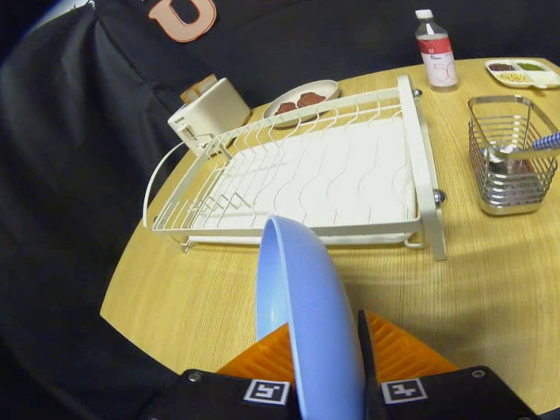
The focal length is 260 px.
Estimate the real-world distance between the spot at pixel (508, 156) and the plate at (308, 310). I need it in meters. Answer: Looks like 0.179 meters.
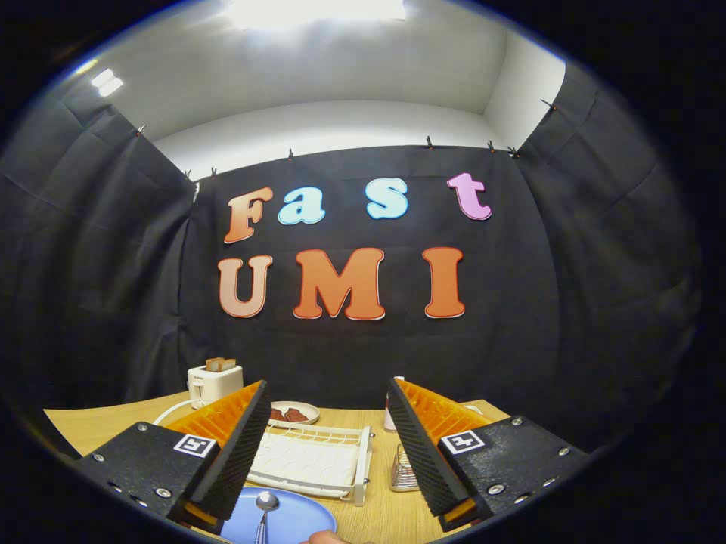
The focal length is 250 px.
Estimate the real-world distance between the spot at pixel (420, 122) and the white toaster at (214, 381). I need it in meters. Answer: Looks like 1.884 meters.
